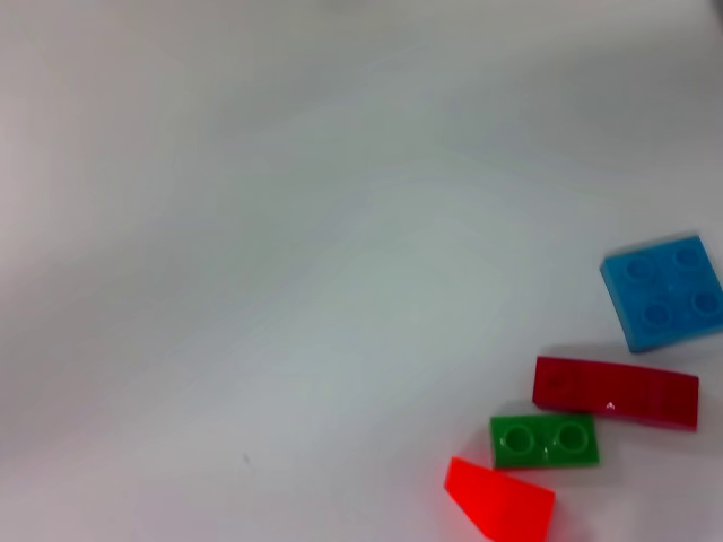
Tap the blue block @ 663,287 on its side nearest the green block @ 543,440. Does it scoot right or left as the camera sees it?
A: left
B: right
B
Measured horizontally, which side edge of the photo is a shorter distance from the blue block @ 663,287: left or right?
A: right
B: left
A
Which side of the green block @ 543,440 do I nudge, left or right, so it ends up closer to the middle of the image?
A: right
B: left
A
